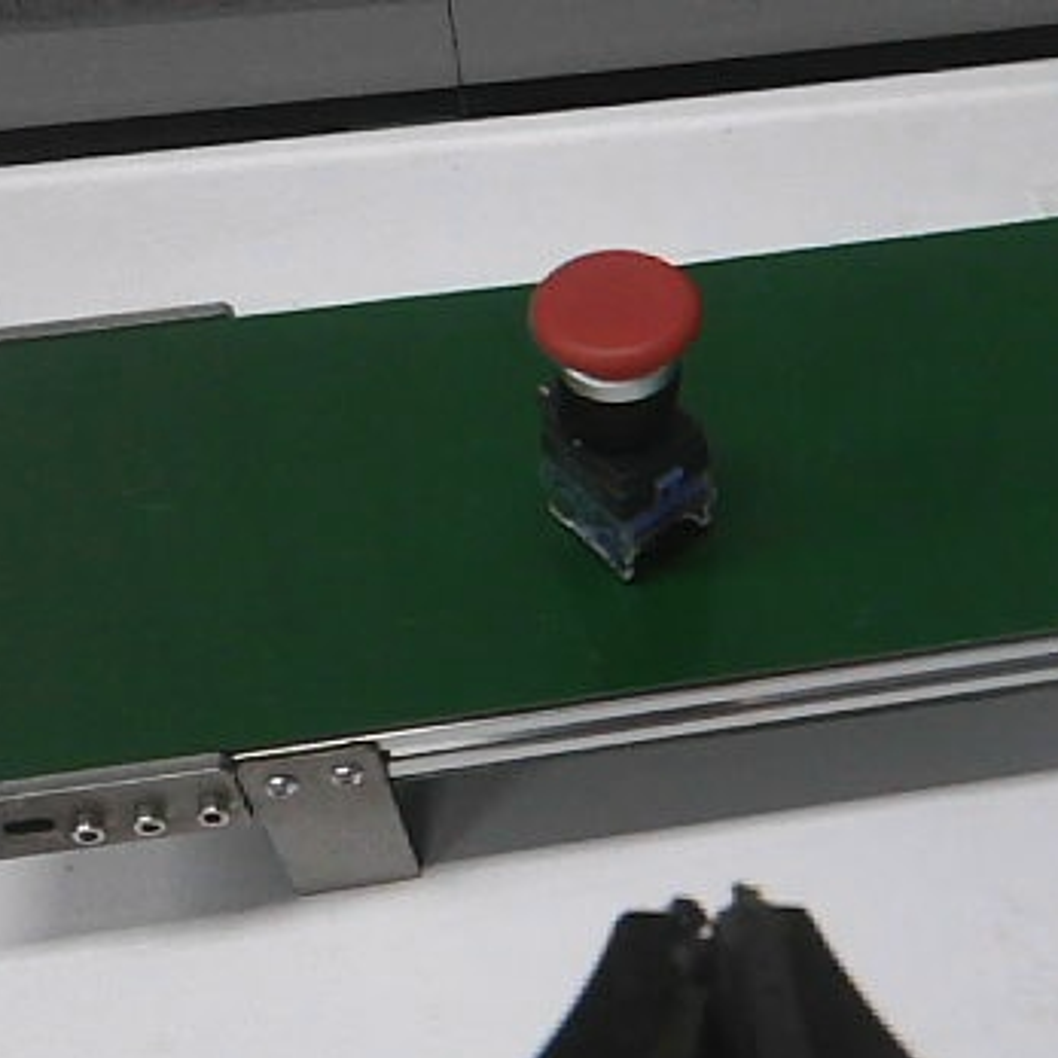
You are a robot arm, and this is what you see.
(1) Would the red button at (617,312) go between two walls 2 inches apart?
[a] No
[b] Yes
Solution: b
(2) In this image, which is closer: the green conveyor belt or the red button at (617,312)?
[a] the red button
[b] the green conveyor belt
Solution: a
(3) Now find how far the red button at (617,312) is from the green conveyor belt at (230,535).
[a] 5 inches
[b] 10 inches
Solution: a
